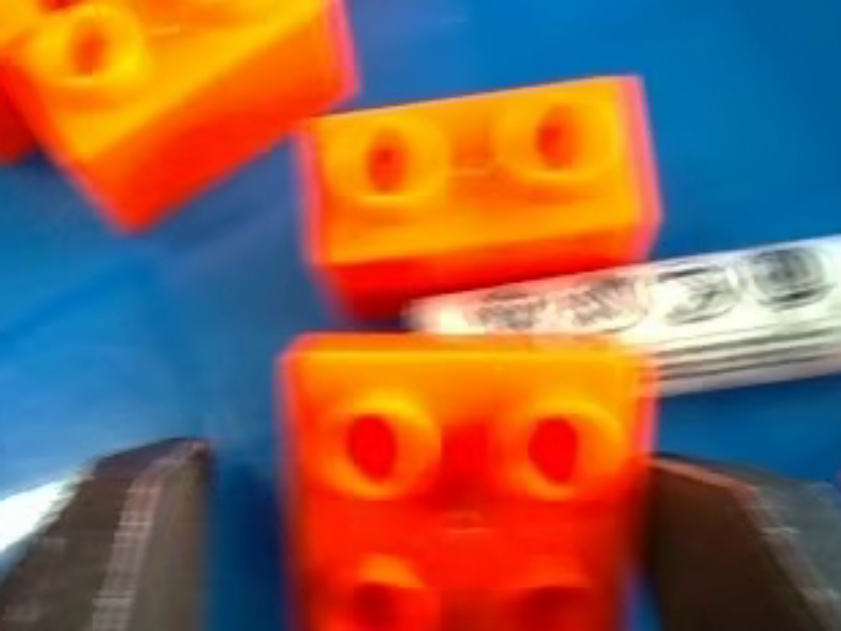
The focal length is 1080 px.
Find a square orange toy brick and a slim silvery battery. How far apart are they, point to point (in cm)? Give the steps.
Square orange toy brick: pixel (466, 499), depth ~ 9.6 cm
Slim silvery battery: pixel (681, 308), depth ~ 10.2 cm
Offset across the image ~ 2.8 cm
Depth offset = 10.2 - 9.6 = 0.6 cm
Total distance = sqrt(offset across the image**2 + depth offset**2) = sqrt(2.8**2 + 0.6**2) = 2.9 cm
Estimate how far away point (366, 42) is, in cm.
12.0
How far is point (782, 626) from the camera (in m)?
0.08
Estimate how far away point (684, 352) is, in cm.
10.2
